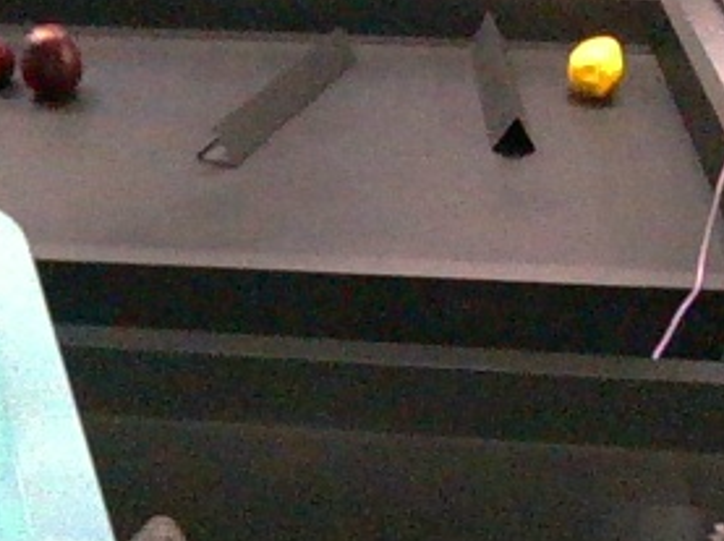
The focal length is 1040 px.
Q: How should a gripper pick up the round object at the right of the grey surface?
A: Gently, gripping around its sides.
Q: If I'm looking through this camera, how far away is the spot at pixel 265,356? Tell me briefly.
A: Estimated at 79.4 cm.
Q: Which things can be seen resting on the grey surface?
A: Two dark red round objects, two long grey angled strips and a yellow roundish object.
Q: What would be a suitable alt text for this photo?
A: A grainy view of a grey surface with a few round, colourful objects and two long folded strips on it.
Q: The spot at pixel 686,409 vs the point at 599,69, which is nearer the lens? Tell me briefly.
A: That would be the spot at pixel 686,409.
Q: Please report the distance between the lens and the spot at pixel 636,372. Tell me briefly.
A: Somewhere near 78.9 cm.
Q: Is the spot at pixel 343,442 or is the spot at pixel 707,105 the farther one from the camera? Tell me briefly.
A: I'd go with the spot at pixel 707,105.
